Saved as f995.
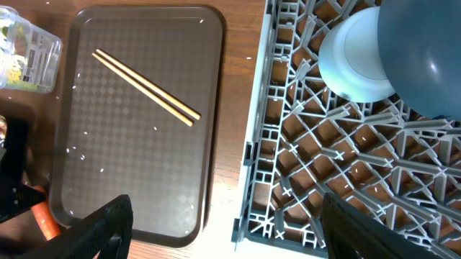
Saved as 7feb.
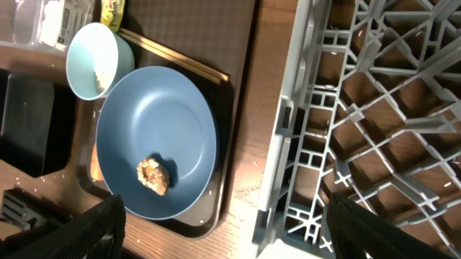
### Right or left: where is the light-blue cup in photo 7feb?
Left

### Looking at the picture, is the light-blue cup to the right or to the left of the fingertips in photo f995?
Right

